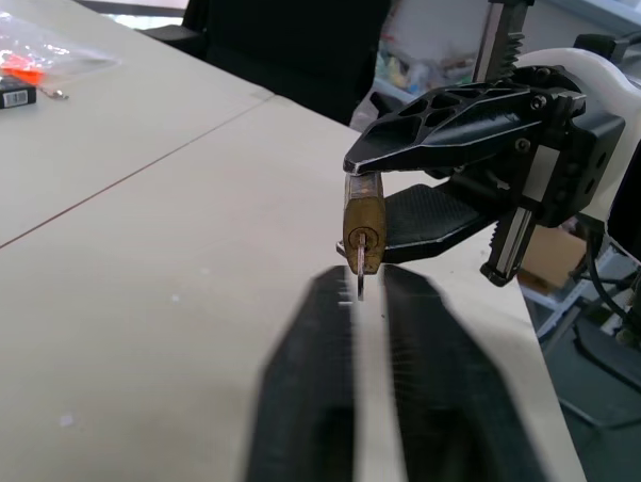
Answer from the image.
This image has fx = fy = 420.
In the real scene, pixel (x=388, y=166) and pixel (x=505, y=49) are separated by 8.1cm, point to point.
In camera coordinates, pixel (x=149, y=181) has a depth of 33.5cm.
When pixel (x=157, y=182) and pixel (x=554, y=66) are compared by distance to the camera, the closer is pixel (x=554, y=66).
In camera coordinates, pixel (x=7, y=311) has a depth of 20.0cm.
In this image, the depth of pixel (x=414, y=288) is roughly 8.3cm.
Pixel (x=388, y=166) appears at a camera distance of 10.5cm.
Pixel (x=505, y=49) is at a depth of 14.8cm.
